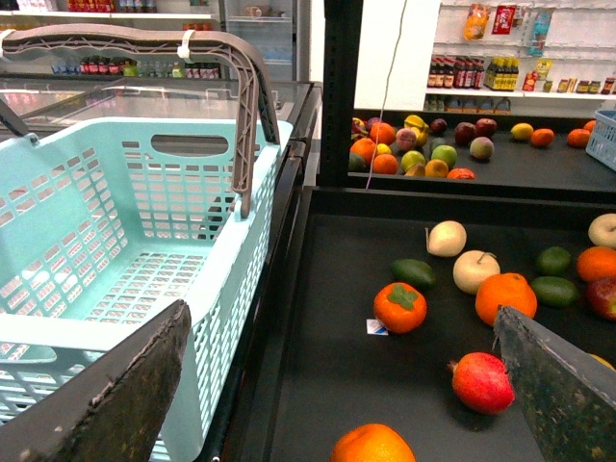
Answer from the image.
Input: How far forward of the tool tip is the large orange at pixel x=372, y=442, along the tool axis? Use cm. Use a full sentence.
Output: The along-axis distance from the fingertips to the large orange at pixel x=372, y=442 works out to 16.5 centimetres.
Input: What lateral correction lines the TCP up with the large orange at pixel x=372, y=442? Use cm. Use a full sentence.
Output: In the left-right direction, the large orange at pixel x=372, y=442 is displaced from the claw by 6.1 centimetres right.
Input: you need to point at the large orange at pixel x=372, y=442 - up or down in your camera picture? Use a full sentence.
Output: In the wrist camera image, pointing straight at the large orange at pixel x=372, y=442 requires the gripper to move down.
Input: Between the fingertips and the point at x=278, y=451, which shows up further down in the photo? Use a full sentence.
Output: The point at x=278, y=451 is further down in the photo.
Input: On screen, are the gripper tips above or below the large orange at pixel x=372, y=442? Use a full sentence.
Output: In the photo, the gripper tips are above the large orange at pixel x=372, y=442.
